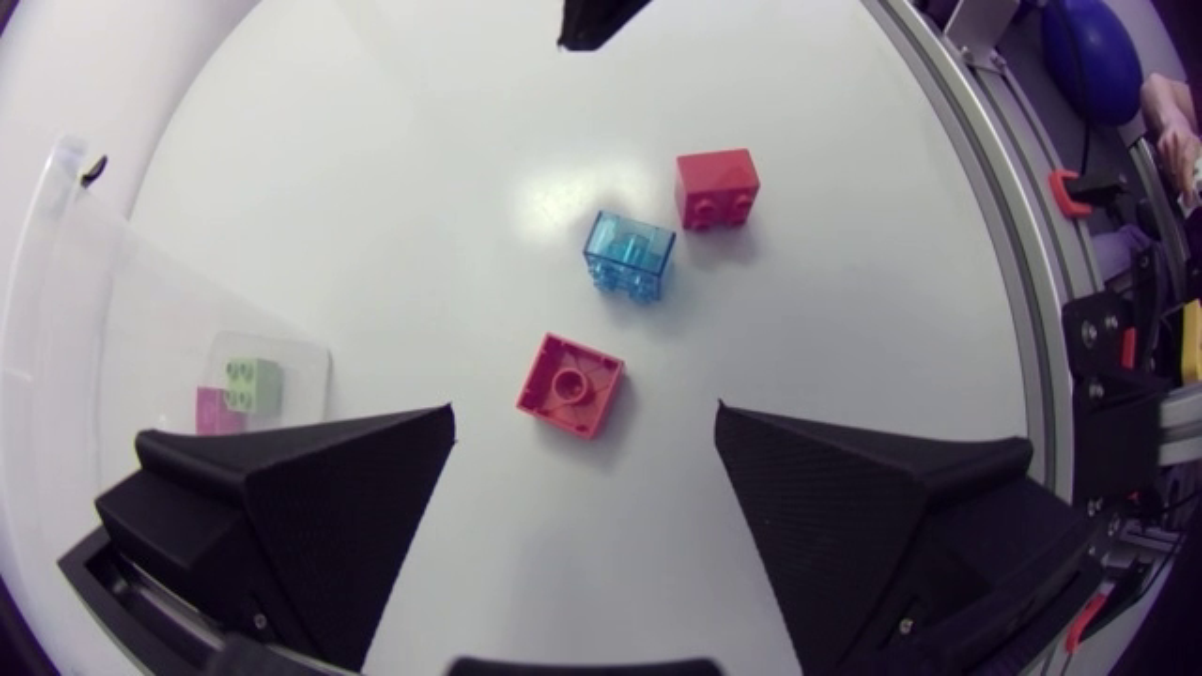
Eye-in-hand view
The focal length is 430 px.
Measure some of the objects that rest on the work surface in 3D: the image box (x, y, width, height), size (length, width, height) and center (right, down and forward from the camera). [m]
1. translucent blue toy block: [584, 210, 92, 94]; [0.031, 0.025, 0.031]; [0.012, -0.030, 0.171] m
2. red toy block: [676, 148, 85, 83]; [0.033, 0.024, 0.032]; [0.049, -0.061, 0.172] m
3. red toy block: [516, 334, 108, 105]; [0.033, 0.032, 0.023]; [-0.011, 0.020, 0.168] m

